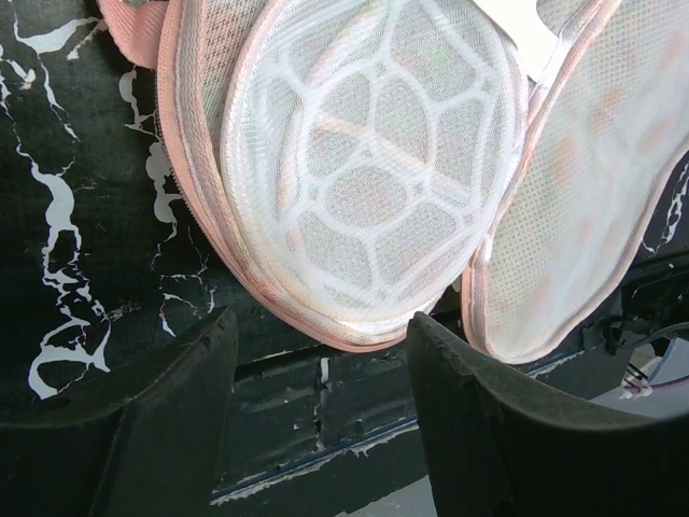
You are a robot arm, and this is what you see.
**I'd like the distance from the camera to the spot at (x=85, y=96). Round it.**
about 14cm

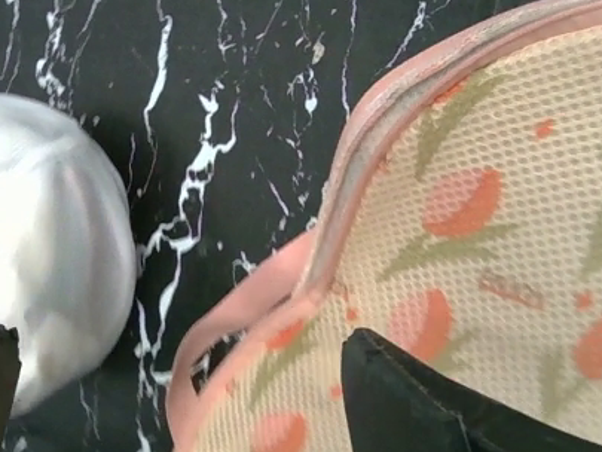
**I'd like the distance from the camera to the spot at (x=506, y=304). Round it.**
about 23cm

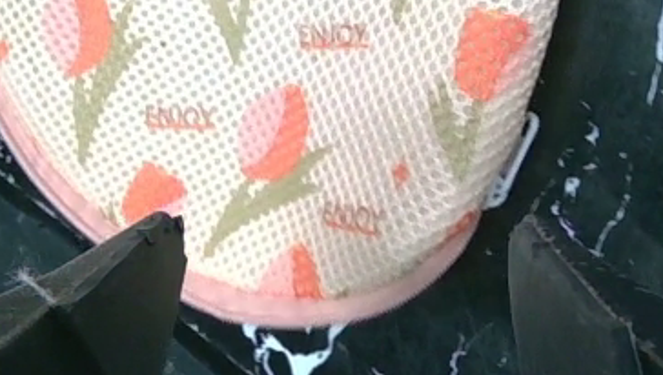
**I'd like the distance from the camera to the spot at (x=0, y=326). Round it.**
about 9cm

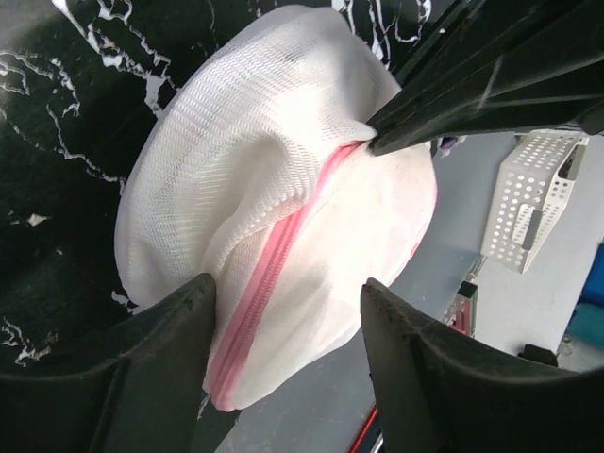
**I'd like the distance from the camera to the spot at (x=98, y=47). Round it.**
about 16cm

